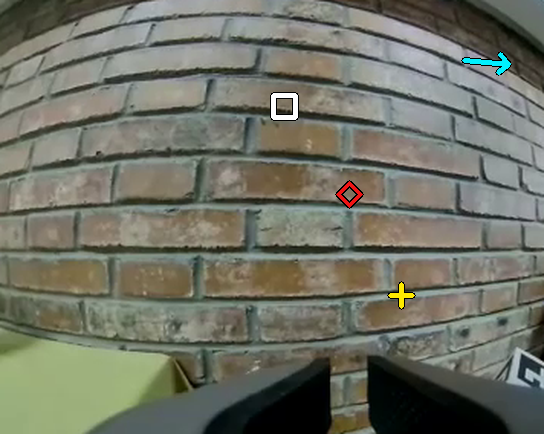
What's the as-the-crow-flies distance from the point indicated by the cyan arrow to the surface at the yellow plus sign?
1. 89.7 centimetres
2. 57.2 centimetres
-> 2
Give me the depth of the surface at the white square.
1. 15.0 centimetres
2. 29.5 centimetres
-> 2
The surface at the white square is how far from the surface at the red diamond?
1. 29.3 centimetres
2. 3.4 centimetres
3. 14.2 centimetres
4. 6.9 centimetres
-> 3
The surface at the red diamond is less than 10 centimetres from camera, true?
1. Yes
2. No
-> 2
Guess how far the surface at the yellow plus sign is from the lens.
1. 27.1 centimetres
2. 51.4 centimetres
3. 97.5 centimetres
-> 1
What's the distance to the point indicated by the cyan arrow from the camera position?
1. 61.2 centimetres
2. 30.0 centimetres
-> 2
